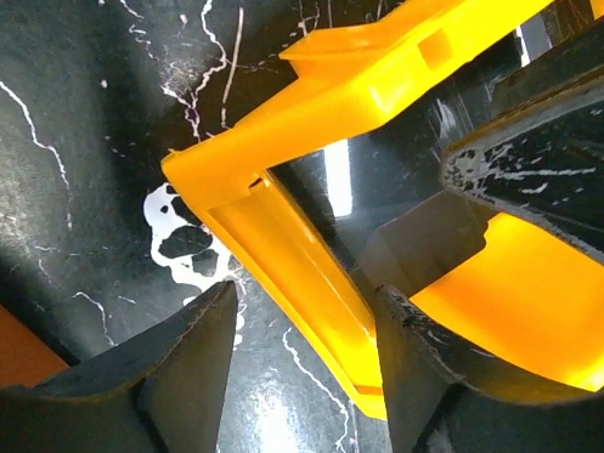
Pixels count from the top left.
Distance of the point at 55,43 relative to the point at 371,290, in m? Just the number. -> 0.139
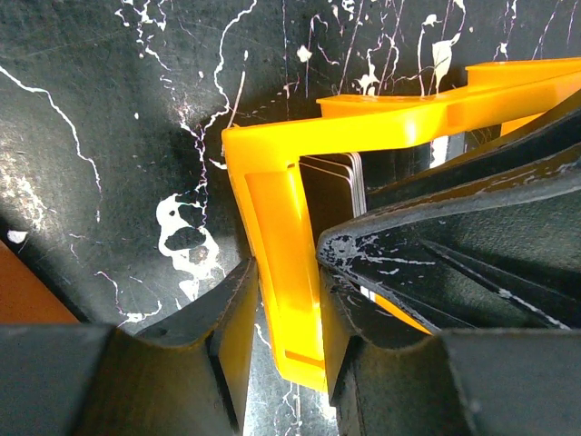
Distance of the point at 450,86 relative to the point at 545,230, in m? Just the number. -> 0.137
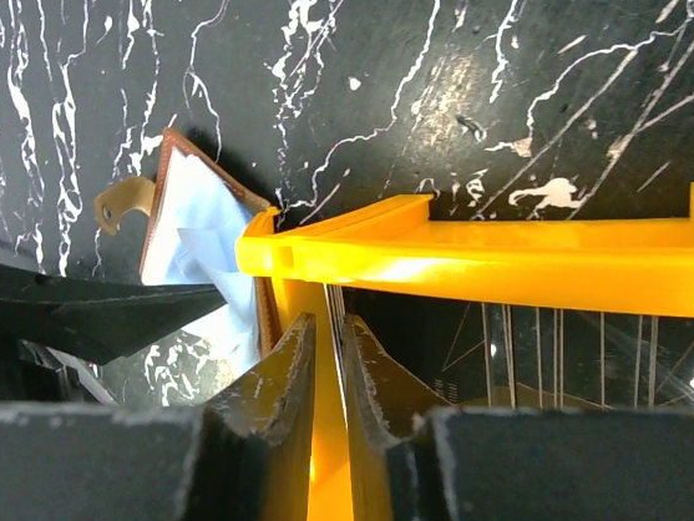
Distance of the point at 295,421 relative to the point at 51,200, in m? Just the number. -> 0.330
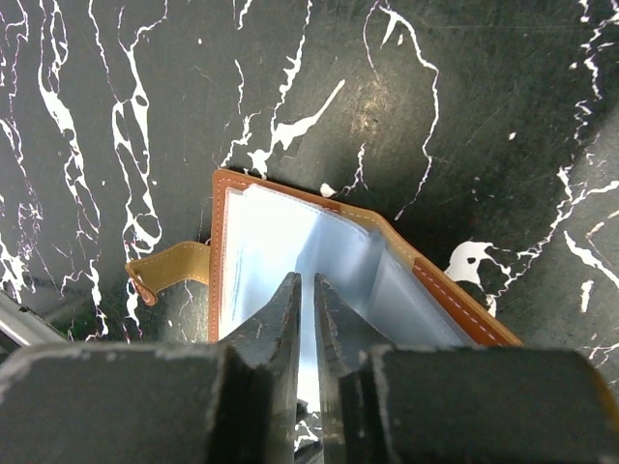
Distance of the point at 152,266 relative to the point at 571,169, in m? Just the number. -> 0.158
